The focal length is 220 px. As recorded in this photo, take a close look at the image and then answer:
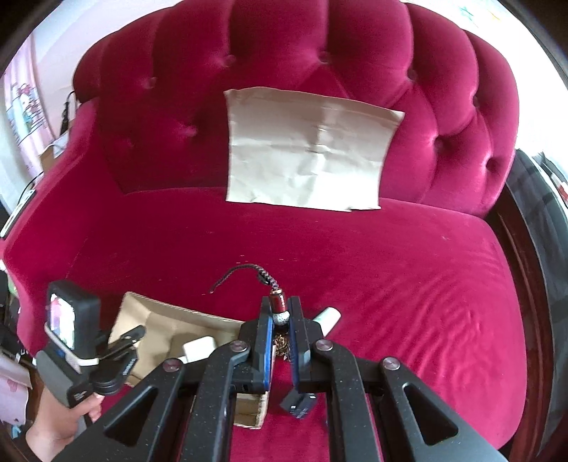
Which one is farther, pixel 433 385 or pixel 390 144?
pixel 390 144

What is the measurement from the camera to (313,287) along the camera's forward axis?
1.058 ft

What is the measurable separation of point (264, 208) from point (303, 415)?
1.166ft

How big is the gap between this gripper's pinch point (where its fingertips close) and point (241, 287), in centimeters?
20.8

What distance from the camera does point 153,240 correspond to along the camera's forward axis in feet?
1.253

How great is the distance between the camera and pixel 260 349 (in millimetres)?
75

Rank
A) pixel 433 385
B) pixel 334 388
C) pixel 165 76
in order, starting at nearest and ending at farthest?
pixel 334 388, pixel 433 385, pixel 165 76

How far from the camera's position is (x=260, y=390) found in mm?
63

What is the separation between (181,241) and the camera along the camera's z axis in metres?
0.378

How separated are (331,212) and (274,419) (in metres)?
0.362

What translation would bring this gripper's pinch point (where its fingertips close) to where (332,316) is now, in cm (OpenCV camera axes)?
(6.9, 5.9, 14.9)

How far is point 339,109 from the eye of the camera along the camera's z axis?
30.4 centimetres

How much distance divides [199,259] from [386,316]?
0.315m

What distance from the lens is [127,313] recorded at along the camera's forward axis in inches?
9.48

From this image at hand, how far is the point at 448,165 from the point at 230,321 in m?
0.530

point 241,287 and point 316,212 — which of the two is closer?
point 241,287

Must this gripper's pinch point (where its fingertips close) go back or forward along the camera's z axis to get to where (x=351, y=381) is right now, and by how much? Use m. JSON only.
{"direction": "back", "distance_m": 0.073}

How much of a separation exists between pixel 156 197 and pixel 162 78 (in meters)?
0.289

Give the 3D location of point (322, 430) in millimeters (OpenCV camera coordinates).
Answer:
(54, 238, 202)

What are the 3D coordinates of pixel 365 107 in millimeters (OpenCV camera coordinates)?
(140, -229, 289)

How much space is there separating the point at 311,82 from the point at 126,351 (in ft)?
1.660

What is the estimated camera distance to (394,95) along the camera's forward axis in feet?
0.969

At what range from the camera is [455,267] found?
324mm

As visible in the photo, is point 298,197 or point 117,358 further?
point 298,197

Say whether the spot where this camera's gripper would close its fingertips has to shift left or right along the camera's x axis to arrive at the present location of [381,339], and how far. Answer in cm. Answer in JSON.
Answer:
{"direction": "right", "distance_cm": 14.4}

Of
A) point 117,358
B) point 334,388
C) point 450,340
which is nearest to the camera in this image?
point 334,388

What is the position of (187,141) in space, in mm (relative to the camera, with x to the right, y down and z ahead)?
(-207, -230, 412)
